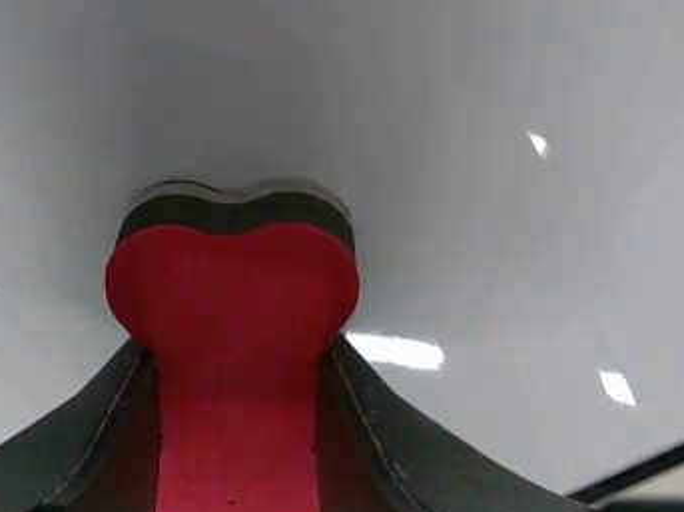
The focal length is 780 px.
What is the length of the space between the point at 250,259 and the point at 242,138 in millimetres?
21

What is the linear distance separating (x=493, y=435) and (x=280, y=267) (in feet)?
0.242

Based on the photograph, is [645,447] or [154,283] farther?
[645,447]

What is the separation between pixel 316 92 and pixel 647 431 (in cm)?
10.4

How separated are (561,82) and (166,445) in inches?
3.50

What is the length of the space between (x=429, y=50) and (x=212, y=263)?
4.6 centimetres

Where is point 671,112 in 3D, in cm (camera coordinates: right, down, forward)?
(5.1, -2.2, 12.8)

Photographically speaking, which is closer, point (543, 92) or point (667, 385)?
point (543, 92)

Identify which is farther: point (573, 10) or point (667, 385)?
point (667, 385)

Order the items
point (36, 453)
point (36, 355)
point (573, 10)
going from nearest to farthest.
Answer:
point (36, 453) < point (573, 10) < point (36, 355)

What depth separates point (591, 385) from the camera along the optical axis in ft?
0.531

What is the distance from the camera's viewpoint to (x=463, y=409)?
0.165m

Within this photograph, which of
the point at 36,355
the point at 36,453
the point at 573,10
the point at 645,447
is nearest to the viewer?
the point at 36,453

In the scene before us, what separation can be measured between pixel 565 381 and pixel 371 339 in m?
0.040

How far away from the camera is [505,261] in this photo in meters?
0.144

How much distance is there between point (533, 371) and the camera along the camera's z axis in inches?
6.27

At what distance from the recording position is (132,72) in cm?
11.9

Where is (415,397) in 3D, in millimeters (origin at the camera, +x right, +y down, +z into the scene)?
(15, 29, 163)

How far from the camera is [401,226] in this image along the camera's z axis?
0.138m

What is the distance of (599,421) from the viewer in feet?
0.552

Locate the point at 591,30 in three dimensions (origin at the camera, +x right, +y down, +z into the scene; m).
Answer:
(0.036, -0.033, 0.120)

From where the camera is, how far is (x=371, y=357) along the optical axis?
0.512 feet

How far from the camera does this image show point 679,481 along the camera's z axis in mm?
180
